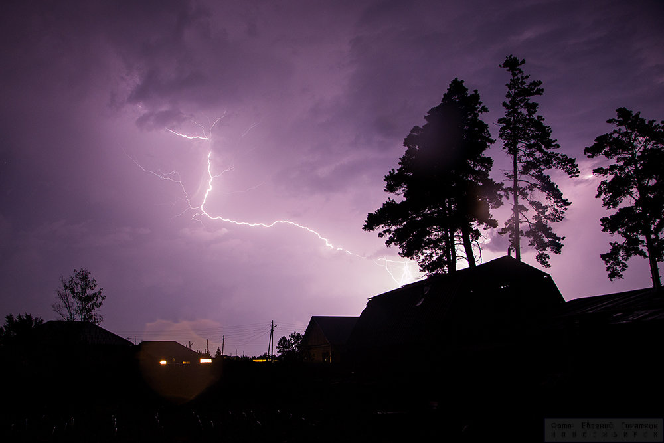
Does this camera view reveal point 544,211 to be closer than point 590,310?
No

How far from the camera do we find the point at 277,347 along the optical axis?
220 feet

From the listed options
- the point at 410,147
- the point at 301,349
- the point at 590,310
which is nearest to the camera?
the point at 590,310

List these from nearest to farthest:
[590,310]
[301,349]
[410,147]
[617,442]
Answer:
1. [617,442]
2. [590,310]
3. [410,147]
4. [301,349]

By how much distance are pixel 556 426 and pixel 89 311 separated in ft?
118

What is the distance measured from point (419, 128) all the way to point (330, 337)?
87.1 feet

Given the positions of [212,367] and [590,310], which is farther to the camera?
[212,367]

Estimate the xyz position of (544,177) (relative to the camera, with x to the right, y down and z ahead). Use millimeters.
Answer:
(12773, -2679, 23562)

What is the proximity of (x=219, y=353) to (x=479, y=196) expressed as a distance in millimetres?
48144

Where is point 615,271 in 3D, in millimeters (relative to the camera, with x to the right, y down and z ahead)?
(16581, 2948, 22859)

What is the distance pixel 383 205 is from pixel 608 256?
1342 centimetres

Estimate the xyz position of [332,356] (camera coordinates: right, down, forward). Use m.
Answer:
(0.04, 14.60, 42.19)

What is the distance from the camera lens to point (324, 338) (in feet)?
144

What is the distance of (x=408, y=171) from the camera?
1012 inches

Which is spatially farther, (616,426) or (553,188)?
(553,188)

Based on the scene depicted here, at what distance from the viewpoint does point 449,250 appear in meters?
25.0

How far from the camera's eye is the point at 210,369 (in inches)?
858

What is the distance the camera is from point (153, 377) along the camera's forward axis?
70.4ft

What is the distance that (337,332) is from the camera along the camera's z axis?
146 feet

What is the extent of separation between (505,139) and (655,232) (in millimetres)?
9461

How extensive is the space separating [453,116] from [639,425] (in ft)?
64.2

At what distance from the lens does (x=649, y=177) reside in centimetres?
2191

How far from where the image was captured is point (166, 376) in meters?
21.9
